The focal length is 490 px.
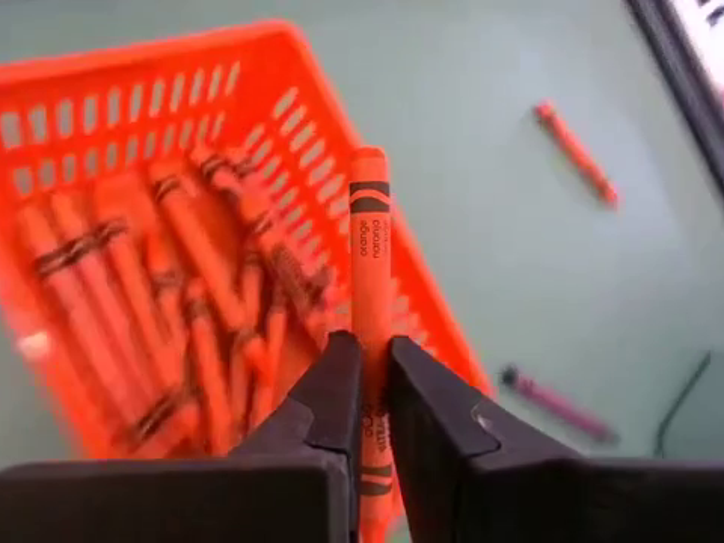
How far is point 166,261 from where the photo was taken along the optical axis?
171 millimetres

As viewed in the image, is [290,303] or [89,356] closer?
[89,356]

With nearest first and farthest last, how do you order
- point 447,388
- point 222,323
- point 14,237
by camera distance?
point 447,388 → point 14,237 → point 222,323

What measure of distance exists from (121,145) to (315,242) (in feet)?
0.258

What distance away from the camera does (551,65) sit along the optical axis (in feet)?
1.386

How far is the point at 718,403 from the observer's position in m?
0.336

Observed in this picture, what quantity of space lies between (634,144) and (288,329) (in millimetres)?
422

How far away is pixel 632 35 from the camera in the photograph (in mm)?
546

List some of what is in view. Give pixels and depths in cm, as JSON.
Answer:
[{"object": "orange crayon", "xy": [367, 227], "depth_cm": 9.8}]

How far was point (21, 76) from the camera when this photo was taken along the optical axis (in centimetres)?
11.5

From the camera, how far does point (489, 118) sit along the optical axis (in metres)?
0.350

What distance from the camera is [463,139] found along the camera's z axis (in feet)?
1.070

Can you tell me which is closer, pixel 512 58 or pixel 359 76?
pixel 359 76

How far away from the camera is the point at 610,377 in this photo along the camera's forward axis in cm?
34.9

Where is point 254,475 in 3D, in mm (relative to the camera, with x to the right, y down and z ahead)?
(-8, 15, 34)

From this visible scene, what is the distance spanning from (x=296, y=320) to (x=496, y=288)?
0.504 feet

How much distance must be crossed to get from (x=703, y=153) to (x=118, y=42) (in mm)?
560

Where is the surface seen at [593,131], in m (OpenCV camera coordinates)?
(0.199, -0.120, 0.435)
